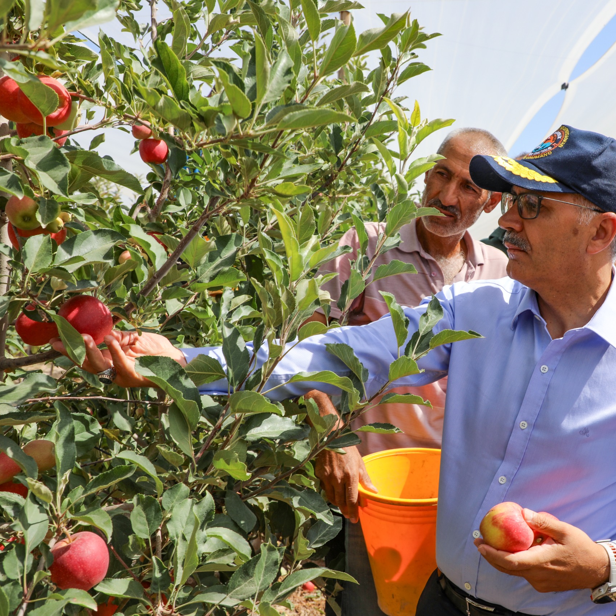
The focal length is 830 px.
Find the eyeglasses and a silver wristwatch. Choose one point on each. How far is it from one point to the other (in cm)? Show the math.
Eyeglasses: at (531, 204), depth: about 126.6 cm
Silver wristwatch: at (615, 576), depth: about 106.1 cm
Offset across the image: about 50.7 cm
Depth offset = 126.6 - 106.1 = 20.5 cm
Distance = sqrt(offset across the image^2 + depth offset^2) = sqrt(50.7^2 + 20.5^2) = 54.7 cm
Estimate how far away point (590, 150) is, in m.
1.260
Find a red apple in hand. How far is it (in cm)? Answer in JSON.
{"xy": [507, 528], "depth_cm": 106.5}
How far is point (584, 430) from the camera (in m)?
1.159
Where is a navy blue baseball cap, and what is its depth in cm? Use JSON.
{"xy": [573, 172], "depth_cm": 124.9}
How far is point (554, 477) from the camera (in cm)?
117.7
